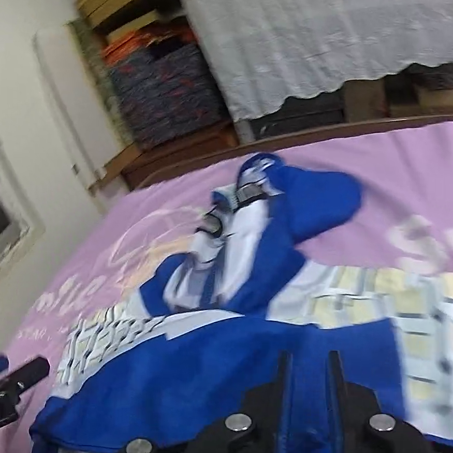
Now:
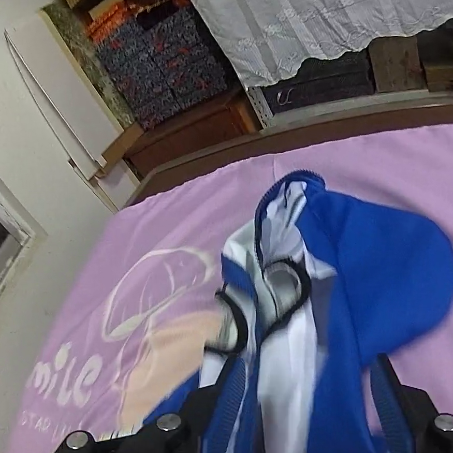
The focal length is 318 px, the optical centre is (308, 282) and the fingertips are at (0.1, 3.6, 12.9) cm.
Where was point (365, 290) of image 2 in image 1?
[301, 205]
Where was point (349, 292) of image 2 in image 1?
[291, 206]
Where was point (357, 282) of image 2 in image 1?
[297, 202]
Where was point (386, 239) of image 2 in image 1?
[318, 185]
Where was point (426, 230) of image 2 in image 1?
[345, 178]
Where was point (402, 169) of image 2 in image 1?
[339, 155]
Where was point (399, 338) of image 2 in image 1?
[319, 227]
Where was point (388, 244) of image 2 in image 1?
[319, 187]
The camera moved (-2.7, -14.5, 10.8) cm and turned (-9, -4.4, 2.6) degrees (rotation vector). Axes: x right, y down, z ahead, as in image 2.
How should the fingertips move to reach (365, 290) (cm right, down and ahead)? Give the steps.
In image 1: (301, 205)
Lens distortion: small
With the camera's turn undone = (301, 205) rotated by (9, 4.4, -2.6) degrees = (321, 149)
Shift in y = 149 - 290 = -141 px
Pixels from centre = 149 - 282 = -133 px
Depth = (focal length * move down - pixels from centre * move ahead) / shift = (318 * (-14.5) - (-133) * 10.8) / (-141) = (-4611 - (-1436.4)) / (-141) = -3174.6 / (-141) = 22.5 cm
Right of the camera = (x - centre x) * depth / focal length = (365 - 308) * 22.5 / 318 = 4.0 cm
Down from the camera = (y - centre y) * depth / focal length = (290 - 282) * 22.5 / 318 = 0.6 cm
Offset = (right, down, depth) - fingertips = (4.0, 0.6, 22.5) - (0.1, 3.6, 12.9) = (3.9, -3.0, 9.6) cm
Between the fingers? no
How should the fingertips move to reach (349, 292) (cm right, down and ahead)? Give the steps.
In image 1: (291, 206)
Lens distortion: small
With the camera's turn undone = (291, 206) rotated by (9, 4.4, -2.6) degrees = (310, 151)
Shift in y = 151 - 292 = -141 px
Pixels from centre = 151 - 282 = -131 px
Depth = (focal length * move down - pixels from centre * move ahead) / shift = (318 * (-14.5) - (-131) * 10.8) / (-141) = (-4611 - (-1414.8)) / (-141) = -3196.2 / (-141) = 22.7 cm
Right of the camera = (x - centre x) * depth / focal length = (349 - 308) * 22.7 / 318 = 2.9 cm
Down from the camera = (y - centre y) * depth / focal length = (292 - 282) * 22.7 / 318 = 0.7 cm
Offset = (right, down, depth) - fingertips = (2.9, 0.7, 22.7) - (0.1, 3.6, 12.9) = (2.8, -2.9, 9.8) cm
Between the fingers? no
